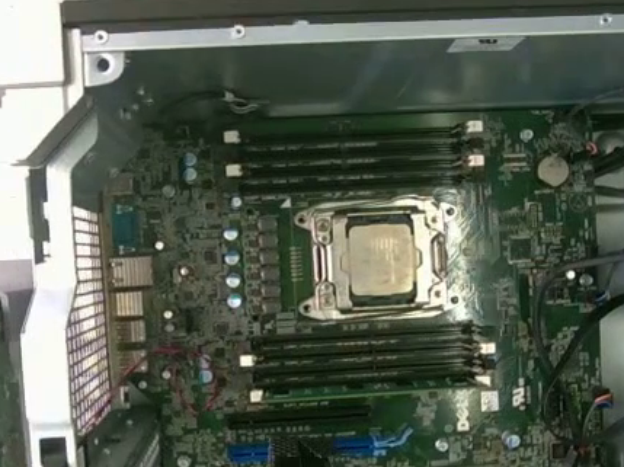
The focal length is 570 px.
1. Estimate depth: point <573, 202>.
roughly 38.0 centimetres
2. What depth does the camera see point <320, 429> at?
roughly 35.6 centimetres
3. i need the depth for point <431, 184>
roughly 36.8 centimetres
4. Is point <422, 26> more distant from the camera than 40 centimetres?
no
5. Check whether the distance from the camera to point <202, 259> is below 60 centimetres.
yes
